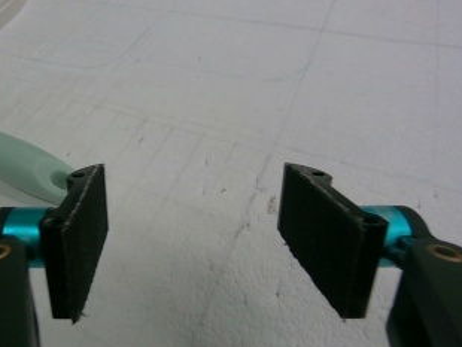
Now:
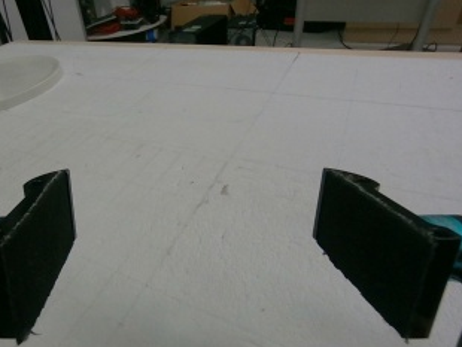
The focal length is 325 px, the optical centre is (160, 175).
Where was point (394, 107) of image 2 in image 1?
out of view
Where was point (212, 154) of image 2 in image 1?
[247, 138]
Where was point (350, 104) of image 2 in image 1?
[438, 52]
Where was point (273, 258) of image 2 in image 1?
[358, 338]
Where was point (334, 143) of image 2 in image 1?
[423, 123]
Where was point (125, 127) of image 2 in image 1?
[120, 87]
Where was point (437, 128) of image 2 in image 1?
out of view
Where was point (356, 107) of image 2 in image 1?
[449, 58]
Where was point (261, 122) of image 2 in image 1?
[311, 82]
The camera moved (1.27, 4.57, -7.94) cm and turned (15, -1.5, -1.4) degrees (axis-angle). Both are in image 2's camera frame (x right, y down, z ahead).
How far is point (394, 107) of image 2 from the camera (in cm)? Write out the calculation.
Same point in image 1: out of view, so can't triangulate
Estimated depth ≈ 28.2 cm
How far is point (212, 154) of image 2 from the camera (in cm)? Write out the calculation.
Same point in image 1: (247, 138)
Lens distortion: small
With the camera's turn undone = (247, 138) rotated by (-15, 1.5, 1.4) degrees = (257, 226)
Parallax in y = 226 − 154 = 72 px
Pixels from centre = 226 − 175 = 51 px
Depth = (focal length × move down − pixels from centre × move ahead) ÷ parallax = (325 × 4.57 − 51 × (-7.94)) ÷ 72 = (1485.25 − (-404.94)) ÷ 72 = 1890.19 ÷ 72 = 26.3 cm
